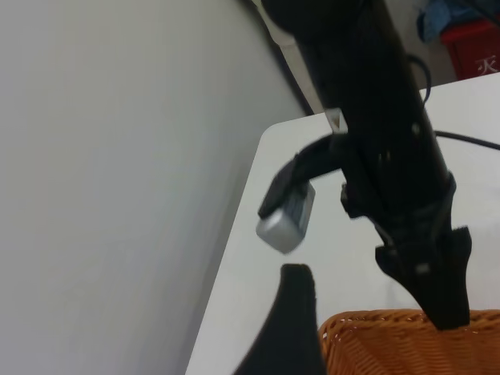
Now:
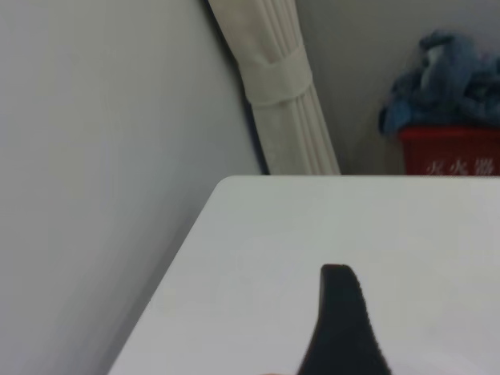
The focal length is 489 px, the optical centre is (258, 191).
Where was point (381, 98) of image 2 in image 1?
[415, 4]
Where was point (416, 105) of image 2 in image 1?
[454, 2]
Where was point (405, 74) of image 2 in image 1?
out of view
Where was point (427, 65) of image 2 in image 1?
out of view
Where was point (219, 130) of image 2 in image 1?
[250, 77]
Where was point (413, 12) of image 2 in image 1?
out of view
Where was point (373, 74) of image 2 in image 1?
out of view
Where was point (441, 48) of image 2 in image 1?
out of view
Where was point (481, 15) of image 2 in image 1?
out of view
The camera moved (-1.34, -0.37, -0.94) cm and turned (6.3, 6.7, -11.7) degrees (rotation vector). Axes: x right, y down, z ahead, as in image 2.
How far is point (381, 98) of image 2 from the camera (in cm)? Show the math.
Same point in image 1: (415, 4)
Lens distortion: small
Without the rotation = (415, 4) rotated by (-6.3, -6.7, 11.7) degrees = (377, 95)
Parallax in x = 377 - 381 = -4 px, too small to triangulate
Estimated depth: about 115.4 cm
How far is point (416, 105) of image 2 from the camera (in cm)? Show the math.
Same point in image 1: (454, 2)
Lens distortion: small
Without the rotation = (454, 2) rotated by (-6.3, -6.7, 11.7) degrees = (412, 102)
Parallax in x = 412 - 416 = -4 px, too small to triangulate
Estimated depth: about 104.7 cm
